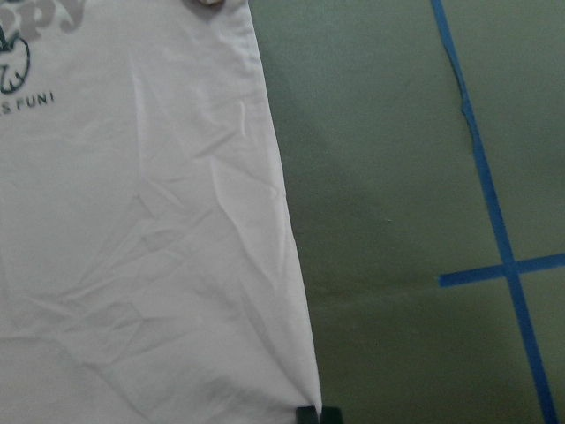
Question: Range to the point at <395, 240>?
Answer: 0.358 m.

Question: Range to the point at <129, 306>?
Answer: 0.300 m.

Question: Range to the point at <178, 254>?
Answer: 0.305 m.

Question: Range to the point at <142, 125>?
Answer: 0.331 m.

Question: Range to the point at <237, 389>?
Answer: 0.273 m.

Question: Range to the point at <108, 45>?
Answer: 0.351 m.

